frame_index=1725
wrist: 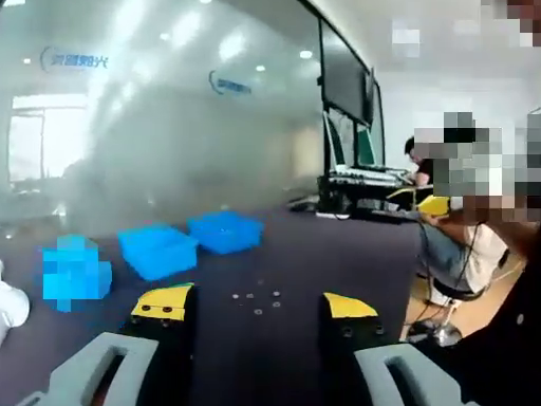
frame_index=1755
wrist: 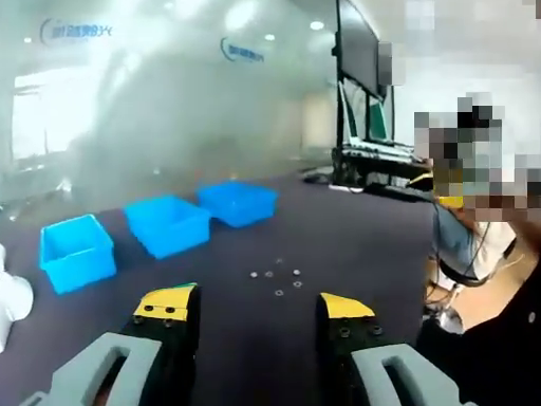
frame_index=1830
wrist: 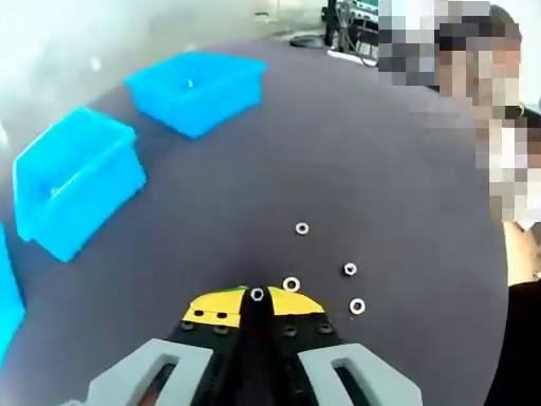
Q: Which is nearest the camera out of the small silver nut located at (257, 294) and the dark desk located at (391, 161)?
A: small silver nut
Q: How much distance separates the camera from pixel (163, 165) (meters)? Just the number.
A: 0.203
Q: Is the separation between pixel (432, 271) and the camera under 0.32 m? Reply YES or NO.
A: YES.
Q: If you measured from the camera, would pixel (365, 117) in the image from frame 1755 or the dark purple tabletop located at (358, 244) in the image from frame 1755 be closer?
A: dark purple tabletop located at (358, 244) in the image from frame 1755
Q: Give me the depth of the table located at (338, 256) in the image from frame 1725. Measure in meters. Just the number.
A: 0.457
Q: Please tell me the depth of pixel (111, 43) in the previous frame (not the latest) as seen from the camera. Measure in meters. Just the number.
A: 0.393
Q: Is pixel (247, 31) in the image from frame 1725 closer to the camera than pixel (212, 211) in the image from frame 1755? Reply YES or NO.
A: NO.
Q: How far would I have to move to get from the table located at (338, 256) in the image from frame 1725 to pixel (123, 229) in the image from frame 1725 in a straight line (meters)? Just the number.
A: 0.618
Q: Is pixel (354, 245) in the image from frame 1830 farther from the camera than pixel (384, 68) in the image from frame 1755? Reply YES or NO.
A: NO.
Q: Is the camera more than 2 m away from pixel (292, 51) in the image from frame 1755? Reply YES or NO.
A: NO.
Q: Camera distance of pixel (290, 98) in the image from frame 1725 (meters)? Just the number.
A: 1.157
